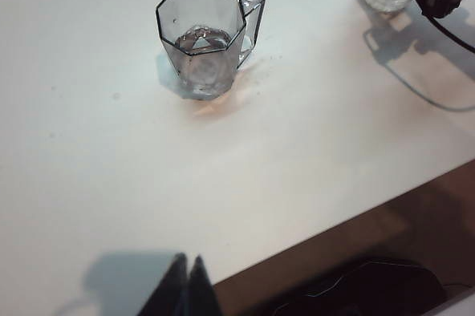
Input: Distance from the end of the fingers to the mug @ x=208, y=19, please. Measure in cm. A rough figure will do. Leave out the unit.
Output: 31
